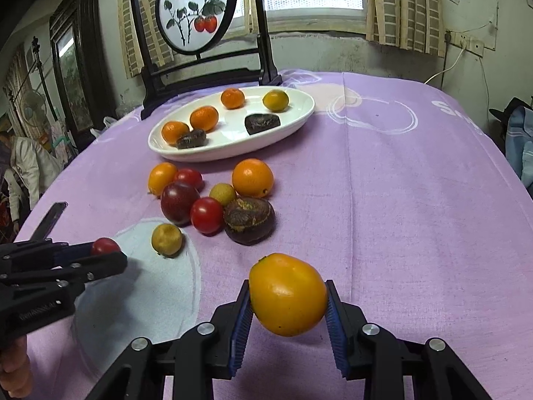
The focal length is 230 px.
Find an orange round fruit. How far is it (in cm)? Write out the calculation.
Location: (251, 174)
Endpoints: (231, 175), (274, 180)
Size in pixels = sqrt((274 - 231)^2 + (180 - 175)^2) = 43 px
Physical size: about 3.9 cm
Distance from the camera = focal length * physical size / size in pixels = 230 * 3.9 / 43 = 20.9 cm
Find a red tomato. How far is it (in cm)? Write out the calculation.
Location: (206, 214)
Endpoints: (206, 197), (206, 235)
Size in pixels = 235 - 197 = 38 px
Physical size: about 3.1 cm
Distance from the camera = focal length * physical size / size in pixels = 230 * 3.1 / 38 = 18.8 cm
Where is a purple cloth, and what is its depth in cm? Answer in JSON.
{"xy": [393, 194], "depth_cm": 19.6}
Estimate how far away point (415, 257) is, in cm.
15.2
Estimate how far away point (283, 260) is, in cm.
10.7
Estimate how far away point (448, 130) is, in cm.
27.1
